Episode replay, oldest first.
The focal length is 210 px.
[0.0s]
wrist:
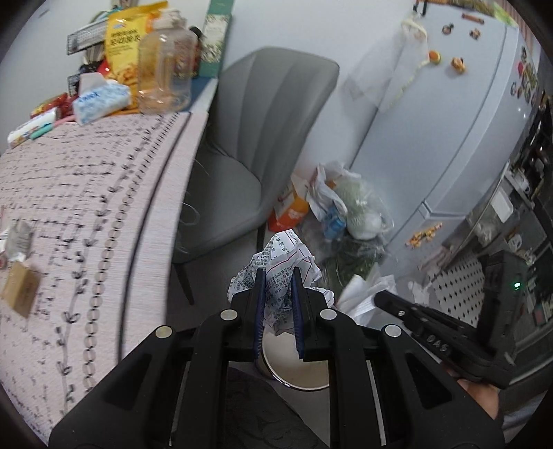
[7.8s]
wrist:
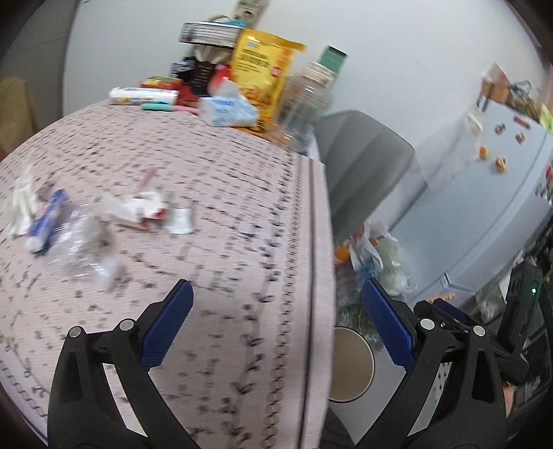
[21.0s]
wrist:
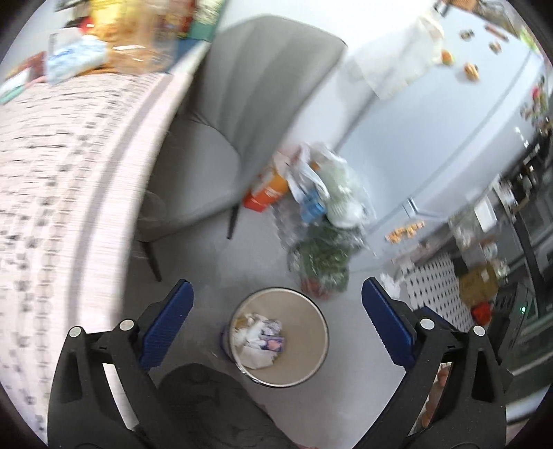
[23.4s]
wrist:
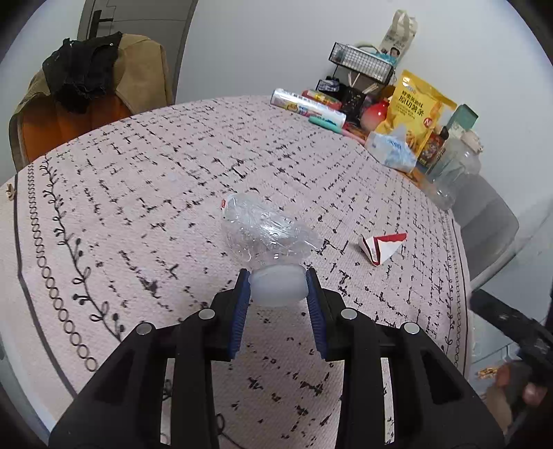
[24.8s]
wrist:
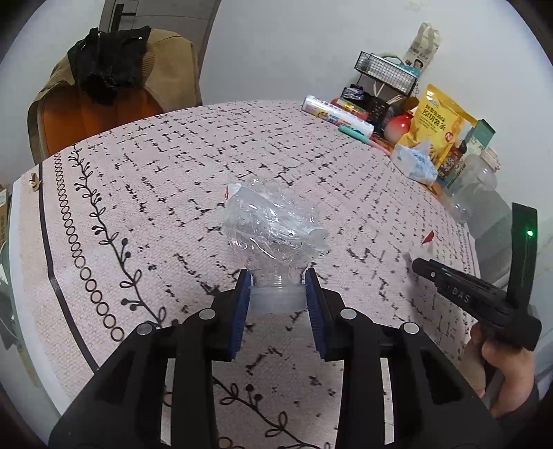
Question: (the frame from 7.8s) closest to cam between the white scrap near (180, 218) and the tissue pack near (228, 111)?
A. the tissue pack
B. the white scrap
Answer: B

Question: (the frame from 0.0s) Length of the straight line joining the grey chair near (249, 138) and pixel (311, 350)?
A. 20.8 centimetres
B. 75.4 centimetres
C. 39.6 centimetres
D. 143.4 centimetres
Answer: B

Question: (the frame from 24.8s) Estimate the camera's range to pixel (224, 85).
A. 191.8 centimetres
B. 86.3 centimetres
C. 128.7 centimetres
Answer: C

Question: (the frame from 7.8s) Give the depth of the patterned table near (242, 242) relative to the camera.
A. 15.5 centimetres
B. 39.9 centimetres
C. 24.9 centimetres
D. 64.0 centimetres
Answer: C

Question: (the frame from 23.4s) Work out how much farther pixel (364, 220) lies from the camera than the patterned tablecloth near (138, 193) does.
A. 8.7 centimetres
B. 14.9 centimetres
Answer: A

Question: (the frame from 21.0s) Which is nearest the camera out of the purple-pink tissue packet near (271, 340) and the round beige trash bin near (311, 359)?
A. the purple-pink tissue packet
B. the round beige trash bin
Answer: B

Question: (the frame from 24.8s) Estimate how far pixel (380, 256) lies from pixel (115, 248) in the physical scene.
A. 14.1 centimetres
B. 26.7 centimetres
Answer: B

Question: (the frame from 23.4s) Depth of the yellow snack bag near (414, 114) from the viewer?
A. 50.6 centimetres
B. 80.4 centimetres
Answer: A

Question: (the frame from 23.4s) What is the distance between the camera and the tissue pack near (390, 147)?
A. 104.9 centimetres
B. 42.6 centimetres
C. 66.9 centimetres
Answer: B

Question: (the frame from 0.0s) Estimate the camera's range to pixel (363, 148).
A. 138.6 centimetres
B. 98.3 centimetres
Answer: B

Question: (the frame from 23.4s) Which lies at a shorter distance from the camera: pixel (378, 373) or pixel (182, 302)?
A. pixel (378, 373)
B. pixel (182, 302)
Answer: A

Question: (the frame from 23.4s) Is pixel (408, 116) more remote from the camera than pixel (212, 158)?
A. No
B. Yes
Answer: B

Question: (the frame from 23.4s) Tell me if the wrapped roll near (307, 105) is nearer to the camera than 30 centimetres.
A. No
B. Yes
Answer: A

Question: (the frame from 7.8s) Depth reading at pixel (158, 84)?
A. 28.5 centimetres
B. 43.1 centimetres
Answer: B

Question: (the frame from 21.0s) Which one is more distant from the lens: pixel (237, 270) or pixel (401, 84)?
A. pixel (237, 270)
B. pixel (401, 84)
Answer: A

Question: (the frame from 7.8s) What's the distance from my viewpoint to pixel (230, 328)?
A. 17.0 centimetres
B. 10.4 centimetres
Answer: A

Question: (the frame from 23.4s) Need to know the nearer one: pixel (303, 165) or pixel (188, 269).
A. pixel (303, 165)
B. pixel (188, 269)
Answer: B

